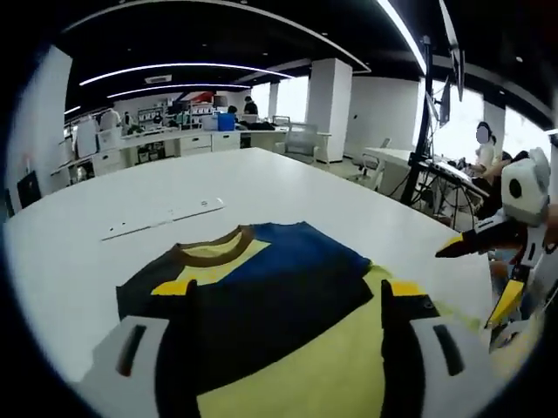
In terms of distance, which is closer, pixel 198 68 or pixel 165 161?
pixel 165 161

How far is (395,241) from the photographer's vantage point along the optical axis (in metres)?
0.318

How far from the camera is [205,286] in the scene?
19.6 centimetres

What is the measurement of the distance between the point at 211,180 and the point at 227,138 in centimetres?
193.9

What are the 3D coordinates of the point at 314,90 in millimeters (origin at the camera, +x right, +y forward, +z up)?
(686, 4000, 2941)

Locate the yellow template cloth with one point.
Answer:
(323,374)

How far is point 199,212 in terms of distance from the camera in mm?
355

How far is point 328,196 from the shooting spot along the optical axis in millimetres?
489

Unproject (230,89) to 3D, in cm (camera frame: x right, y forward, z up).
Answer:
(-221.1, 590.2, 453.4)

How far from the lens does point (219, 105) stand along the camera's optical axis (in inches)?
179.63

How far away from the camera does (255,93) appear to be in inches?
239.35

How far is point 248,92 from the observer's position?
6.135 metres

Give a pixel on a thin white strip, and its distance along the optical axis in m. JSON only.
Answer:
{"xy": [166, 218], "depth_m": 0.318}

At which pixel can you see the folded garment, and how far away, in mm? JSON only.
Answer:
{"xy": [261, 283], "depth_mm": 214}

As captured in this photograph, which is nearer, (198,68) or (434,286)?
(434,286)

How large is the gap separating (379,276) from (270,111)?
6.784 meters

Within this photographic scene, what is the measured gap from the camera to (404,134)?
3.700 metres

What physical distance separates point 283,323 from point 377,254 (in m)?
0.201

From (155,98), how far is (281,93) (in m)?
4.542

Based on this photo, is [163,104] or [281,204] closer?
[281,204]
